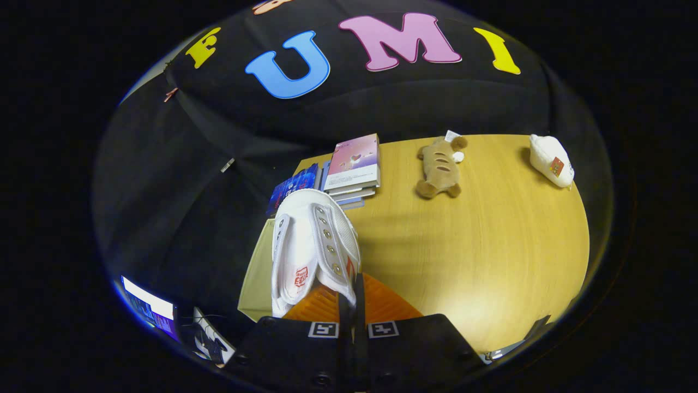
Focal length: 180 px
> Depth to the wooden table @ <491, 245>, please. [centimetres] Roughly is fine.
31 centimetres
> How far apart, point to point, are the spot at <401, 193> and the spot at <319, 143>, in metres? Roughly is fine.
0.55 metres
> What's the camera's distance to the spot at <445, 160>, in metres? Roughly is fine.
0.44 metres
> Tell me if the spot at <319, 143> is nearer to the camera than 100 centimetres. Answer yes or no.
yes
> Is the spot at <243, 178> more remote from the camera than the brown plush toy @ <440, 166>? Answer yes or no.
yes
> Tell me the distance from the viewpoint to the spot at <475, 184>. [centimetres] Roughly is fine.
42 centimetres
